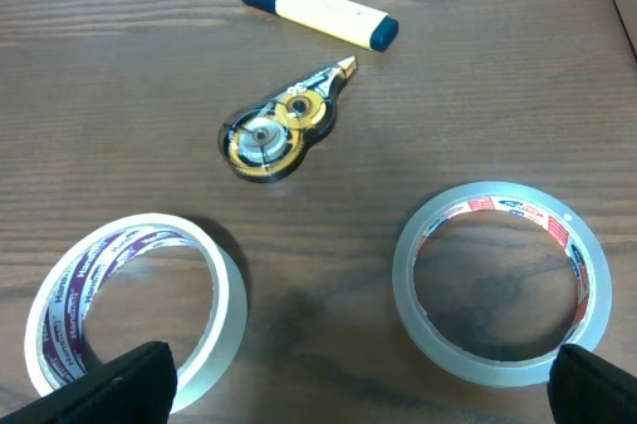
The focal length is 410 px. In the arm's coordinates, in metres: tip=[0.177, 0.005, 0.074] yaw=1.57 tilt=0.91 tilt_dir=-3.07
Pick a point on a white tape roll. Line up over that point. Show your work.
White tape roll: pixel (138, 233)
Where the gripper would land: (374, 389)
Gap right in the picture ≈ -0.114 m
Gap up in the picture ≈ 0.069 m
Picture right, in the arm's axes = (cos(yaw), sin(yaw)) = (cos(1.57), sin(1.57)) = (0.001, 1.000)
Picture up, in the arm's axes = (-sin(yaw), cos(yaw)) = (-1.000, 0.001)
Move = gap right · picture right + gap up · picture up = -0.114 · (0.001, 1.000) + 0.069 · (-1.000, 0.001) = (-0.069, -0.114) m
Target = tip + move = (0.177, 0.005) + (-0.069, -0.114) = (0.108, -0.109) m
Length of the move = √((-0.069)² + (-0.114)²) = 0.133 m
Already lined up (within 0.02 m)? 0.133 ≥ 0.02, so no
